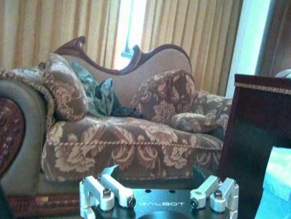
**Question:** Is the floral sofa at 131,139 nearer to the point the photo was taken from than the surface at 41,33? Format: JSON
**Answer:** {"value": true}

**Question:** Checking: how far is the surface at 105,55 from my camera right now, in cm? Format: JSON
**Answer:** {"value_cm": 230.5}

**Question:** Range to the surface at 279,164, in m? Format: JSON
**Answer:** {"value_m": 0.507}

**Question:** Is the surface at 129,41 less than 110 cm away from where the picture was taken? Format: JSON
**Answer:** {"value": false}

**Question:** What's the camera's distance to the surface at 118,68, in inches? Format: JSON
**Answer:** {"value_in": 91.8}

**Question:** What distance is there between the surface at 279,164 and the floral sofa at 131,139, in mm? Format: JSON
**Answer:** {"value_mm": 686}

